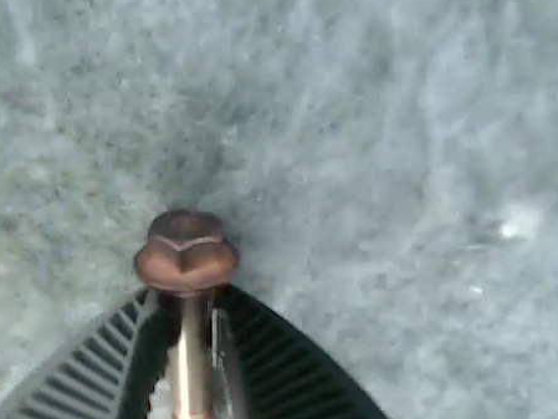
How far away from the viewer does the bolt @ column 192, row 357 sit? Round it. Tell me briefly.
=> The depth of the bolt @ column 192, row 357 is 11 cm.
If I'm looking through this camera, how far away is the spot at column 116, row 46? Round it. Answer in a sentence.
=> The distance between the lens and the spot at column 116, row 46 is 10 cm.
Compute the norm of the vector from the spot at column 302, row 285 to the bolt @ column 192, row 357. Round it. Answer in a sentence.
=> As the crow flies, the spot at column 302, row 285 to the bolt @ column 192, row 357 is 3 cm.
How much distance separates the camera from the spot at column 302, row 285? Round it. Answer in a sentence.
=> The range from the camera to the spot at column 302, row 285 is 11 cm.
Estimate the camera's range to the spot at column 56, row 264. Round it. Answer in a sentence.
=> The distance between the lens and the spot at column 56, row 264 is 11 cm.
Distance of the spot at column 259, row 200 from the lens? Round it. Answer in a sentence.
=> The distance between the camera and the spot at column 259, row 200 comes out to 11 cm.
From the camera, how far is the spot at column 189, row 189? Round it. Answer in a sentence.
=> The distance between the lens and the spot at column 189, row 189 is 10 cm.
what depth is the spot at column 237, row 80 at
Round it. Answer in a sentence.
=> In camera coordinates, the spot at column 237, row 80 has a depth of 10 cm.
